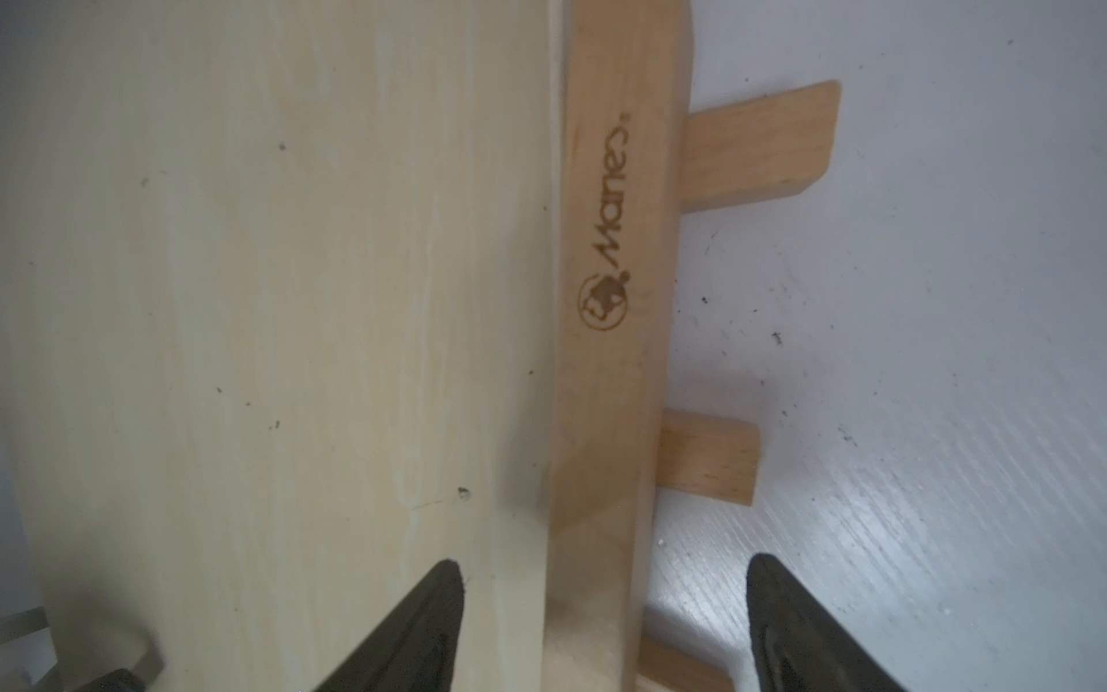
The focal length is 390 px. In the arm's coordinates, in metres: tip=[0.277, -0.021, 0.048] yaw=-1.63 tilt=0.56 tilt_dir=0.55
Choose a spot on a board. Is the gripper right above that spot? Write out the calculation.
Board: at (278, 179)
Spot straight below the gripper: (620, 524)
Offset right in the image ≈ -0.140 m
Offset up in the image ≈ 0.116 m
Image right, in the arm's axes = (cos(yaw), sin(yaw)) = (cos(-1.63), sin(-1.63)) = (-0.059, -0.998)
Image up, in the arm's axes = (-sin(yaw), cos(yaw)) = (0.998, -0.059)
Move = offset right * image right + offset up * image up = -0.140 * (-0.059, -0.998) + 0.116 * (0.998, -0.059) = (0.124, 0.133) m
Goal = tip + move = (0.277, -0.021) + (0.124, 0.133) = (0.401, 0.112) m
Distance to move = sqrt(0.124^2 + 0.133^2) = 0.182 m
Lined up (within 0.02 m)? 0.182 >= 0.02, so no
